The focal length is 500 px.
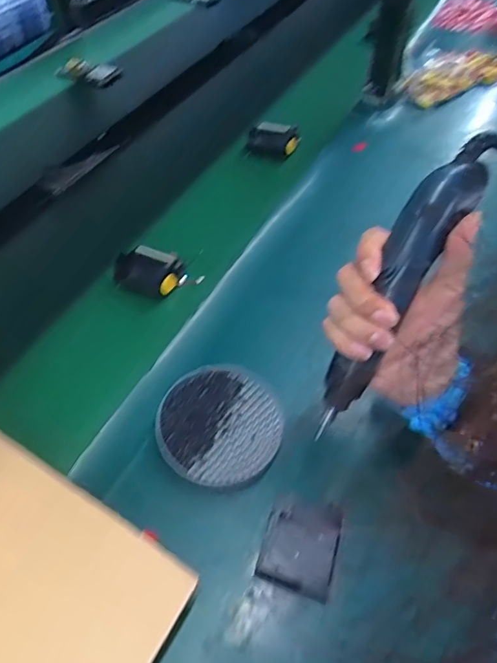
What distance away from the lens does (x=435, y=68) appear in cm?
80.1

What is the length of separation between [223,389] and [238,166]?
1.434ft

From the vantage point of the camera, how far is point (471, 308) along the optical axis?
0.383m

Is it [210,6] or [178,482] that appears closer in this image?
[178,482]

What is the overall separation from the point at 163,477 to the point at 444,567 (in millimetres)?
274

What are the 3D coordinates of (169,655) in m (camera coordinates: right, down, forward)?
(-0.059, 0.236, 0.375)

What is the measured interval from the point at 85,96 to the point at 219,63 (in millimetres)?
297

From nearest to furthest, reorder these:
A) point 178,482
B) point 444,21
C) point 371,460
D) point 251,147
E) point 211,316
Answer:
point 178,482 → point 371,460 → point 211,316 → point 251,147 → point 444,21

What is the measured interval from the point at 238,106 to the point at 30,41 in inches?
18.93

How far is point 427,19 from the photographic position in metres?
0.874

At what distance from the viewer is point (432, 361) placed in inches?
15.68

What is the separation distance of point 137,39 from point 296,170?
891 millimetres

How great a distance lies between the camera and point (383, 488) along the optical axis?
51.5 cm

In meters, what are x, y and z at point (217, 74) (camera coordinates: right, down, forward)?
(-0.070, -0.573, 1.084)

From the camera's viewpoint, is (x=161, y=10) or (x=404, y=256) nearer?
(x=404, y=256)

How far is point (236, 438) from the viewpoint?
1.529ft

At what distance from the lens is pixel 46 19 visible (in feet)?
3.272

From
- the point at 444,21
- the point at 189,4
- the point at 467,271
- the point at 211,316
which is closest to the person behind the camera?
the point at 467,271

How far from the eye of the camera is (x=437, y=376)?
1.301 feet

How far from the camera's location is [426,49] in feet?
2.669

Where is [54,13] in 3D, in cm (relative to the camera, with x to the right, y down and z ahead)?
(-40.5, -66.2, 99.0)

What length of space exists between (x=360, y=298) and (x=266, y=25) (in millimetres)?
770

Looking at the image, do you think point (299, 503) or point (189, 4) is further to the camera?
point (189, 4)
